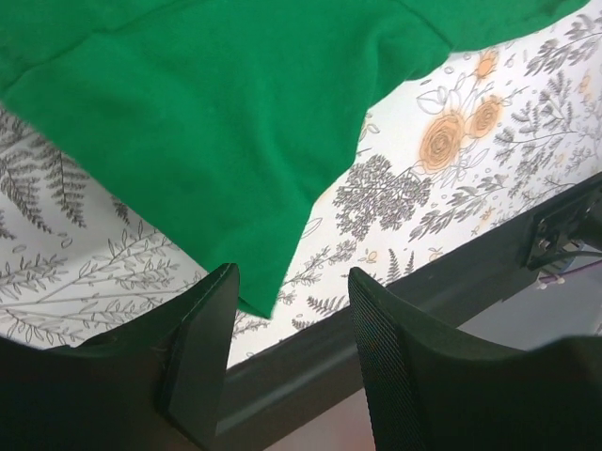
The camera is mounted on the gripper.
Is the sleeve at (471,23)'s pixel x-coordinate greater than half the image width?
yes
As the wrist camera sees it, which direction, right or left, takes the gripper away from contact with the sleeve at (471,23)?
left
